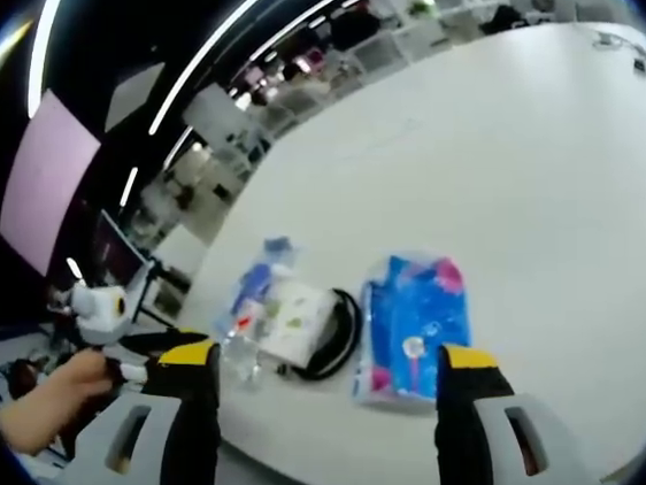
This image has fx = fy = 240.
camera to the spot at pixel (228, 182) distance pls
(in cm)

approximately 460.3 centimetres

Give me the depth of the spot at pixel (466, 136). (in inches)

approximately 12.5 inches

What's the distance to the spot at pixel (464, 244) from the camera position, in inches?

approximately 8.9 inches

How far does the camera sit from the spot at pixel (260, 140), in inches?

approximately 121.9 inches

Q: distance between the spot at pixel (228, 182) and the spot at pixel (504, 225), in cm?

approximately 503.5 centimetres

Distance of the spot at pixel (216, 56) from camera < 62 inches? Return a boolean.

false

